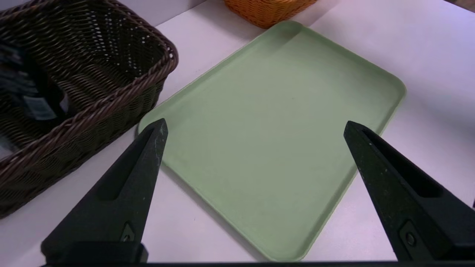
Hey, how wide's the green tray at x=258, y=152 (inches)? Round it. 11
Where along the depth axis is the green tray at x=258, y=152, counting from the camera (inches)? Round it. 13
